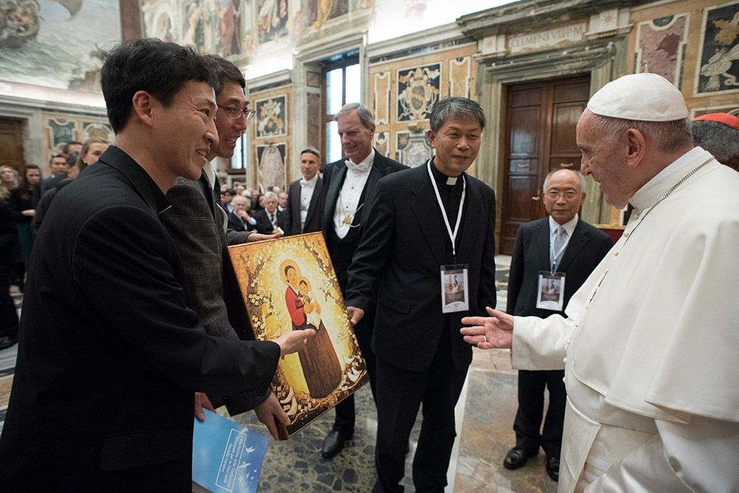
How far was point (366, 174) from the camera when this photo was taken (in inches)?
124

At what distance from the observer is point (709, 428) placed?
939 mm

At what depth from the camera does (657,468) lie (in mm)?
954

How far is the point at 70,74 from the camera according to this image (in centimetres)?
1695

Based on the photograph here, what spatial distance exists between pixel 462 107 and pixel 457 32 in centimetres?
796

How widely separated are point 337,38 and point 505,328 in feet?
36.7

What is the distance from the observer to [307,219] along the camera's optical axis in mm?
3830

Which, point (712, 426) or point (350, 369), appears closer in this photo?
point (712, 426)

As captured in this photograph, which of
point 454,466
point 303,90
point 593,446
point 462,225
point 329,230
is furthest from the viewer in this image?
point 303,90

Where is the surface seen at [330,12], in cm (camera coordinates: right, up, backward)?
(-104, 627, -1123)

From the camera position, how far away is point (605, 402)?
1120mm

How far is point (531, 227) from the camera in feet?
9.01

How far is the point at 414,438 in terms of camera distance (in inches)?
110

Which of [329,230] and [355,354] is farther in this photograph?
[329,230]

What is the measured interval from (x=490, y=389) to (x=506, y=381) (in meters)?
0.23

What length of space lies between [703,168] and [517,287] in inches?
69.0

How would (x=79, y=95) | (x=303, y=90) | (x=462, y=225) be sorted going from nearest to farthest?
1. (x=462, y=225)
2. (x=303, y=90)
3. (x=79, y=95)

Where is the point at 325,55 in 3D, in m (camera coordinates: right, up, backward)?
(-1.21, 5.23, -11.51)

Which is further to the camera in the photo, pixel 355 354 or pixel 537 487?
pixel 537 487

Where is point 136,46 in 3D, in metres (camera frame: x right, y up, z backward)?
(-0.60, 0.51, -1.07)

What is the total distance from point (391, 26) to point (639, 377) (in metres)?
10.5

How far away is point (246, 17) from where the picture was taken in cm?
1359

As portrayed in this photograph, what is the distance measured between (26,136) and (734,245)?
65.4ft
